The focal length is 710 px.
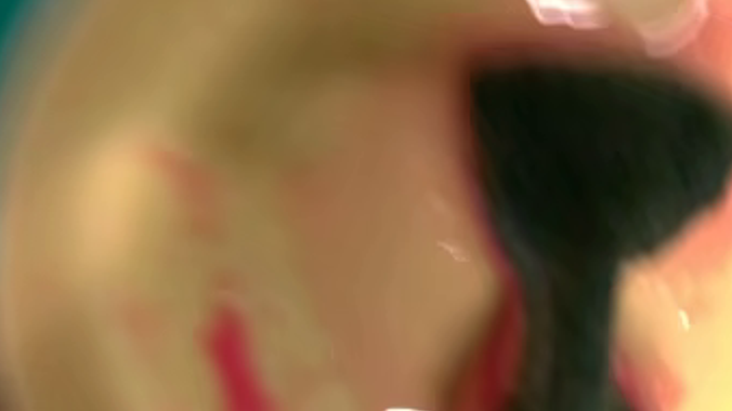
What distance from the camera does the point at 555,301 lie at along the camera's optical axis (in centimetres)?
10.8

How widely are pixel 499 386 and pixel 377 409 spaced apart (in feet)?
0.09

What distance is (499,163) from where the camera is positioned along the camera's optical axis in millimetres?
110

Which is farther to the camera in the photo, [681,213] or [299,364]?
[299,364]

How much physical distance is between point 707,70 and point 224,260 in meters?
0.10

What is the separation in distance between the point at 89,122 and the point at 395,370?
0.243ft

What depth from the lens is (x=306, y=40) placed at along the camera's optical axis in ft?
0.42

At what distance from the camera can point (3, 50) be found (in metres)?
0.14

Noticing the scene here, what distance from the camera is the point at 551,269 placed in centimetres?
10.8

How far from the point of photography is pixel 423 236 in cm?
13.7

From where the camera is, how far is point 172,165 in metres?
0.14

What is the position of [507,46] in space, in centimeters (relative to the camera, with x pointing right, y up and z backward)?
(2.5, 2.8, -12.5)

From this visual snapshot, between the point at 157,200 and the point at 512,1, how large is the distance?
75 mm

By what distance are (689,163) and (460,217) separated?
0.05m

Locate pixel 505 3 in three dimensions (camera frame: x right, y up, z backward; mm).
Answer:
(25, 35, -123)

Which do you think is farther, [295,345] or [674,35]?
[295,345]

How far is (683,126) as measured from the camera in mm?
103

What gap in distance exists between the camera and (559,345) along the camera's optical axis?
10.9cm

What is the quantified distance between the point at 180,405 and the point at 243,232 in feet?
0.14

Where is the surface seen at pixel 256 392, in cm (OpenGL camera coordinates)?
(-2.3, -3.9, -15.0)
